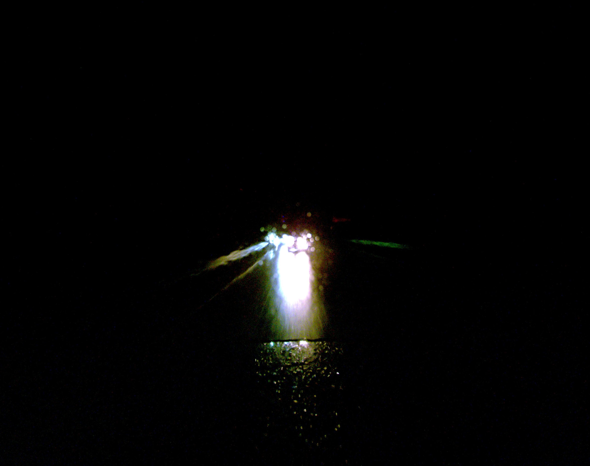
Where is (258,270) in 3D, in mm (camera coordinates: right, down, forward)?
(-1809, 1670, 9941)

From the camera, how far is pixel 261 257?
15.3 m

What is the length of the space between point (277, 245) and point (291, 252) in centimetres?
1127

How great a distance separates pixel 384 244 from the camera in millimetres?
15430

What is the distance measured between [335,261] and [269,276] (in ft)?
16.1

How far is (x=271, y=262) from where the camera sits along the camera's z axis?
495 inches

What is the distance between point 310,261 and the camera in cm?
1244

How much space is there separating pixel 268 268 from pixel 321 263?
3044 mm

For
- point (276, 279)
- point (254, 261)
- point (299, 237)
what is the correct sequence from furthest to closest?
1. point (299, 237)
2. point (254, 261)
3. point (276, 279)

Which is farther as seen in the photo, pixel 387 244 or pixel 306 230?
pixel 306 230

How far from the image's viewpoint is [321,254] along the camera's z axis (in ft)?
53.1

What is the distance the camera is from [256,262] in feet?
40.8

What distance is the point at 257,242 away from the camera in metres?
42.1

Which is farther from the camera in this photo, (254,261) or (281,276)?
(254,261)

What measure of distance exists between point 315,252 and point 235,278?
1120 cm

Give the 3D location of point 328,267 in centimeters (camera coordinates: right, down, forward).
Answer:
(155, 158, 1002)

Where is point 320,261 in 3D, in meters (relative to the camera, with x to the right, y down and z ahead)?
(1.46, 1.56, 12.29)

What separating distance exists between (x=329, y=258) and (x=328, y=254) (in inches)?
91.6

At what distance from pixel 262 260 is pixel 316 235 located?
6139 centimetres

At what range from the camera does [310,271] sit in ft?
30.2

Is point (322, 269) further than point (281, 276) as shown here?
Yes

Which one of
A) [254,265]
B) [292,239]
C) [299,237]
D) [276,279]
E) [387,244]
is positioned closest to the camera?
[276,279]

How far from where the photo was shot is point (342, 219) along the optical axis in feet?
240
